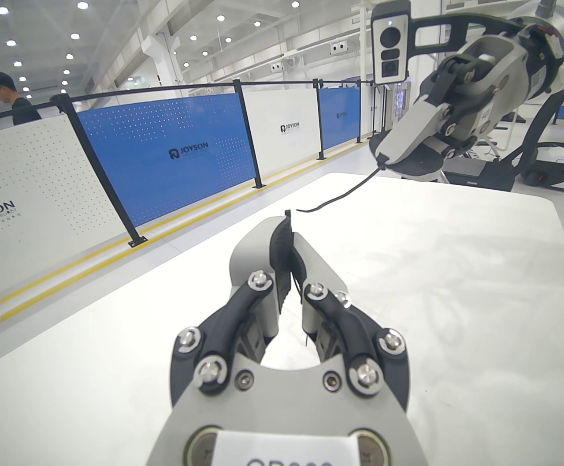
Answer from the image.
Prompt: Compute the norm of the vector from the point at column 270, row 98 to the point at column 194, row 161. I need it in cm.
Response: 123.7

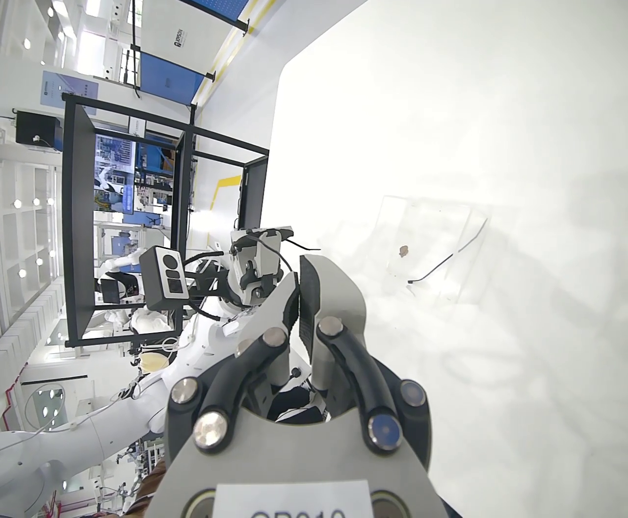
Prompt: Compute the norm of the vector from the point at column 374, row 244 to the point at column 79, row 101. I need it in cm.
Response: 86.0

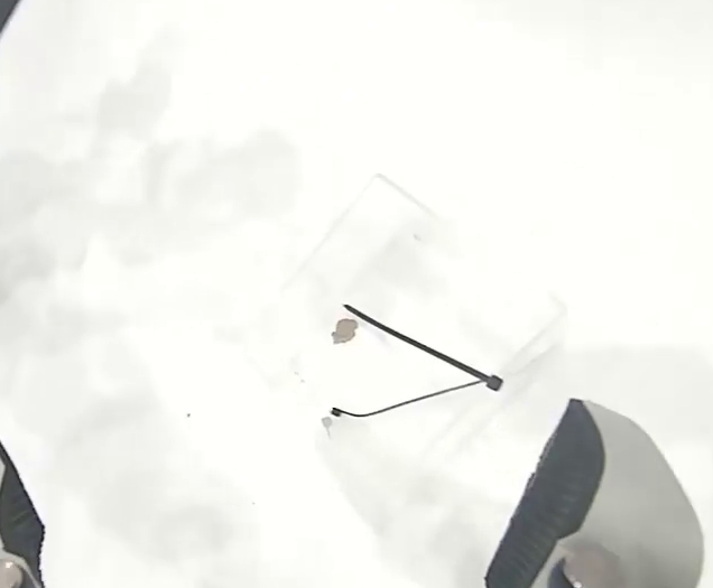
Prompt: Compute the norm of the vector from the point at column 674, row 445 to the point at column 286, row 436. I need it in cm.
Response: 16.0

